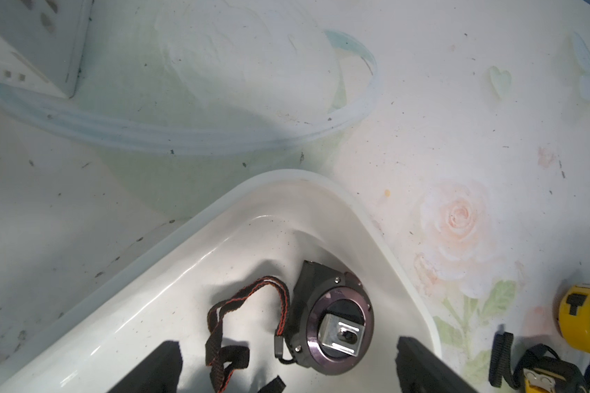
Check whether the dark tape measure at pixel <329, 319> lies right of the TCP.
Yes

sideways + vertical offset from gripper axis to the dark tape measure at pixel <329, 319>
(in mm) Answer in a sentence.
Shift 27 mm right and 39 mm down.

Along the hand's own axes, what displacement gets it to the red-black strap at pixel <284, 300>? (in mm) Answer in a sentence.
Go 2 mm left, 36 mm down and 55 mm forward.

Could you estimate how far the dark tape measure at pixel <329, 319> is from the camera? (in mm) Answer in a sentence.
That's 150 mm.

